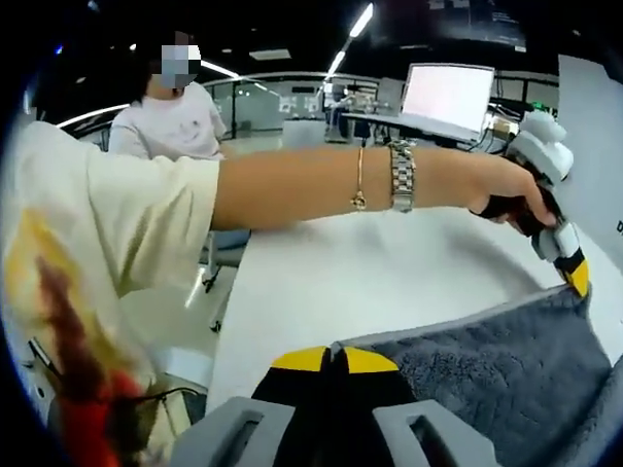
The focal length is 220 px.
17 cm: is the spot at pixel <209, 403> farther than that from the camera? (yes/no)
no
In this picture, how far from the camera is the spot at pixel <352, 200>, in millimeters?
Its depth is about 186 mm.
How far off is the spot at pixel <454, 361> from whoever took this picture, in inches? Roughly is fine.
The spot at pixel <454, 361> sits about 4 in away.
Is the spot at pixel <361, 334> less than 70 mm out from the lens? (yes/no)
no
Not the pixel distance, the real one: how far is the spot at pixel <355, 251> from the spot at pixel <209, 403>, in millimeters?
I get 176 mm.
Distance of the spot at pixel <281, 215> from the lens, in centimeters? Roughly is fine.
The depth is 21 cm.
